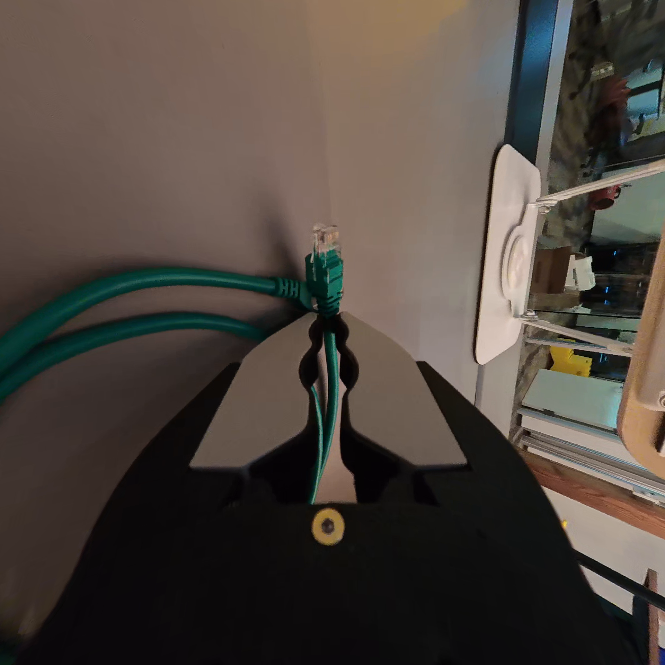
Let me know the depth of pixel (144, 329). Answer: Estimated at 9 centimeters.
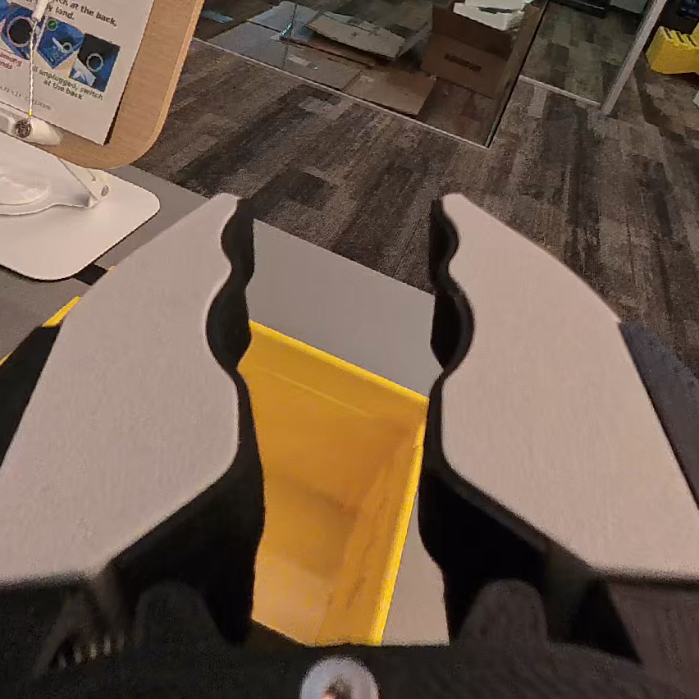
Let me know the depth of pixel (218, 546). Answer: Estimated at 8 centimeters.
